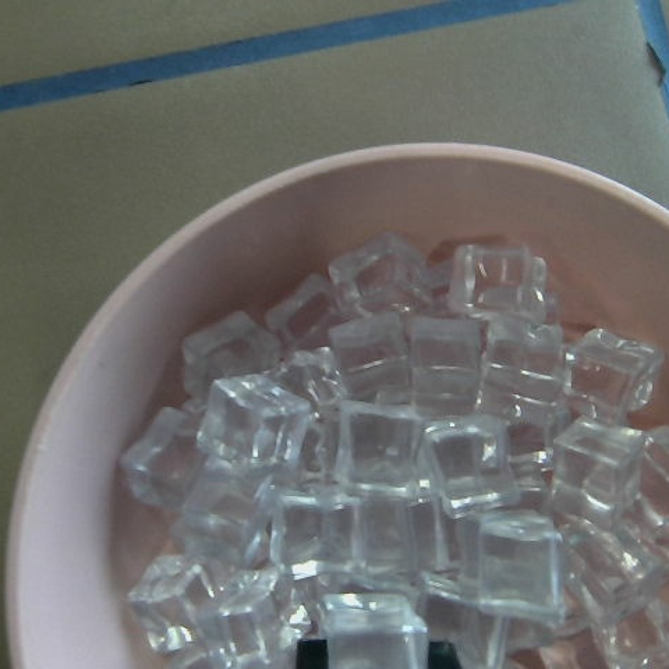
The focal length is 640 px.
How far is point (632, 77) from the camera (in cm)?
26.6
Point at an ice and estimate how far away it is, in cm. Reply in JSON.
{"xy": [233, 347], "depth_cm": 20.0}
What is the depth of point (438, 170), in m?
0.163
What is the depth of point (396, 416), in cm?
18.7
